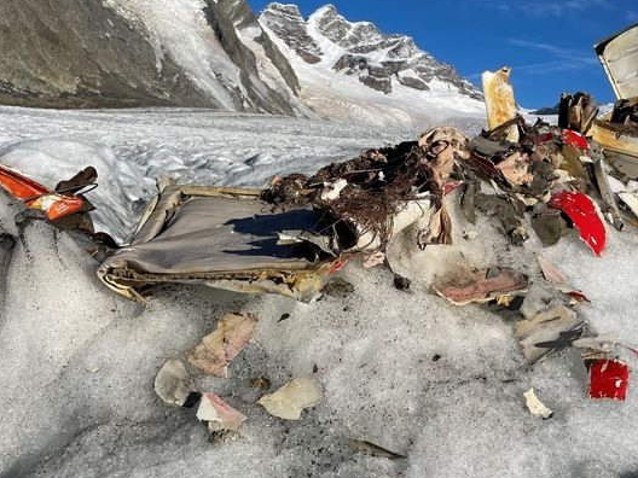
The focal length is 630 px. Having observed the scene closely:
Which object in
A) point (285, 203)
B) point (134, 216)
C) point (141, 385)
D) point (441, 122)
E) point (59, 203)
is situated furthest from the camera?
point (441, 122)

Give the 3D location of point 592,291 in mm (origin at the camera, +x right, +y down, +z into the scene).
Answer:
(1492, 287, 3366)

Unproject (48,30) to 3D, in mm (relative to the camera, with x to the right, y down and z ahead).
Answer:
(-8547, -6612, 20344)

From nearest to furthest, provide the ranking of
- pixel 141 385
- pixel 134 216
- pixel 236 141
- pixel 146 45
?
pixel 141 385
pixel 134 216
pixel 236 141
pixel 146 45

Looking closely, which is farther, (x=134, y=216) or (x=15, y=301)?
(x=134, y=216)

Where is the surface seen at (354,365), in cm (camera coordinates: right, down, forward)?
(15, 54, 267)

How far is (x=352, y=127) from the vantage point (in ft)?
48.8

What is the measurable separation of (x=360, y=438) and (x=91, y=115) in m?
12.5

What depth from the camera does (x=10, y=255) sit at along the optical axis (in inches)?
123

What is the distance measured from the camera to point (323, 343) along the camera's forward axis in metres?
2.76

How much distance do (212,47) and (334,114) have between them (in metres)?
13.2

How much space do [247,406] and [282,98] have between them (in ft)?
108

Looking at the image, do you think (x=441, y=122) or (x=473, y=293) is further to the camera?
(x=441, y=122)

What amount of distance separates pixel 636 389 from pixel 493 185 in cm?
163

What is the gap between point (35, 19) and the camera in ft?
66.0

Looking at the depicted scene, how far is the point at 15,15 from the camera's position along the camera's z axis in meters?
19.2

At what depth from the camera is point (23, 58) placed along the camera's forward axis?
18.6m

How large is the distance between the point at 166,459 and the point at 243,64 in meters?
30.8

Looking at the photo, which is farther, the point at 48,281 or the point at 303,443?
the point at 48,281

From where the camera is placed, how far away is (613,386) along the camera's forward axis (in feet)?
8.37

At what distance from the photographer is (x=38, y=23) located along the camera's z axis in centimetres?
2007

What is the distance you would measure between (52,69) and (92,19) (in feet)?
15.7

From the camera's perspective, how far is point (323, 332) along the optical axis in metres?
2.81
